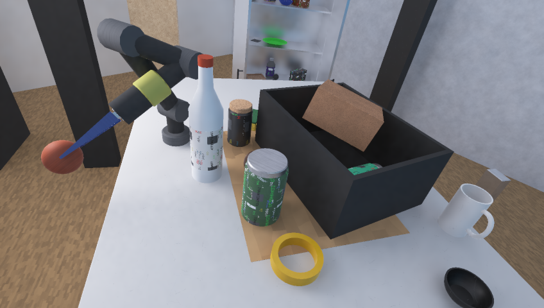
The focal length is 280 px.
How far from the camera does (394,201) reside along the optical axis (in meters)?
0.64

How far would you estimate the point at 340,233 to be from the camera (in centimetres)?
61.0

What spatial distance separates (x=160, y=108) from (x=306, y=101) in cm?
42.5

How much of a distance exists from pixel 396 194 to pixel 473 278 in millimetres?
205

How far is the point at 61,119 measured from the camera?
88.44 inches

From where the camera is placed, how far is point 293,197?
692mm

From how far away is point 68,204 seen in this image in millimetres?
1580

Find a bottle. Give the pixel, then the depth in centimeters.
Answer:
[206,126], 60.2 centimeters

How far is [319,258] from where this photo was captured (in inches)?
21.03

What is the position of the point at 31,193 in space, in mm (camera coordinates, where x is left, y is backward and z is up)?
(1384, -1609, -227)

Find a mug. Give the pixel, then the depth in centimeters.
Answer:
[467,212], 61.3 centimeters

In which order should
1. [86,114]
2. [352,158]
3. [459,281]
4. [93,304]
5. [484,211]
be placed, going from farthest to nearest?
[86,114] > [352,158] > [484,211] > [459,281] > [93,304]

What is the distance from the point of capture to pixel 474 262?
23.73 inches

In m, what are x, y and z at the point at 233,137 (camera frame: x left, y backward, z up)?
(0.113, -0.816, 0.048)

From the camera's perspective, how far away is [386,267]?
56.5 cm

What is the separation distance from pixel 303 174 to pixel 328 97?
0.626 feet

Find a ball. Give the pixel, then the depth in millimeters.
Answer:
(65, 162), 527 millimeters

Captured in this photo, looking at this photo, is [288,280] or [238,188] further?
[238,188]

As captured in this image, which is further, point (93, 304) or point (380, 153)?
point (380, 153)

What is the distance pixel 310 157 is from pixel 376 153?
30.4 centimetres
